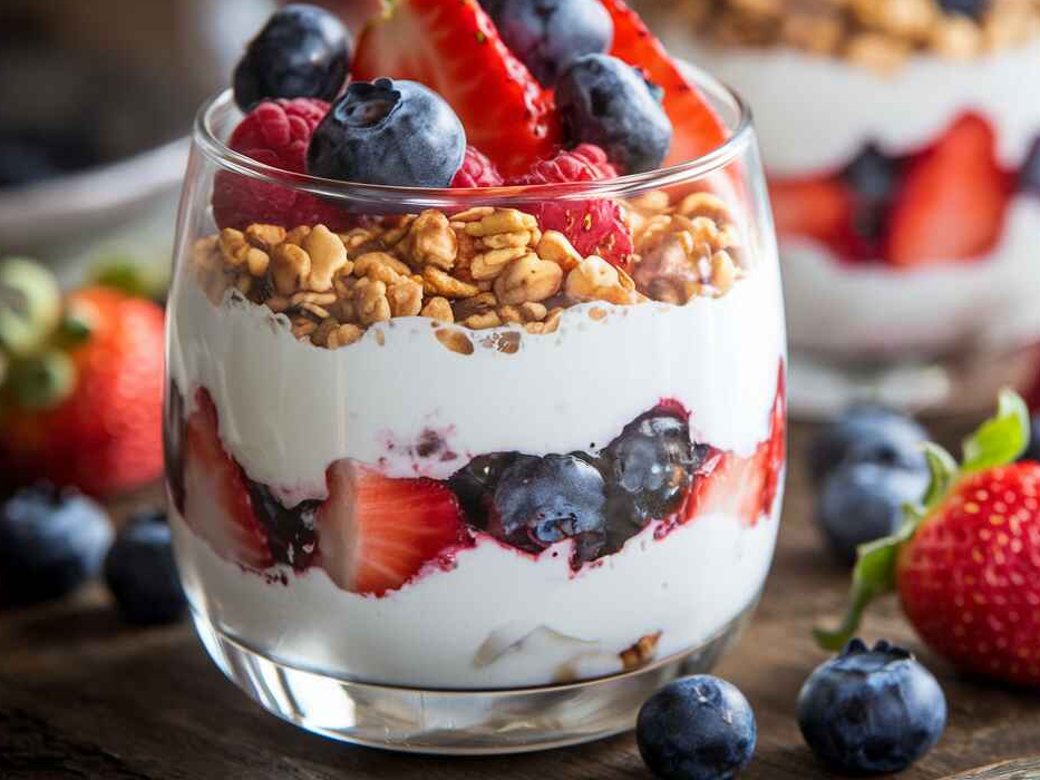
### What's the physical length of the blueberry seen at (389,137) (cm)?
Maybe 1.9 cm.

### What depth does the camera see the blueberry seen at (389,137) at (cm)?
Maybe 32.3 cm.

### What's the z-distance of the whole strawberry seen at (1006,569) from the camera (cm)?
37.0 cm or so.

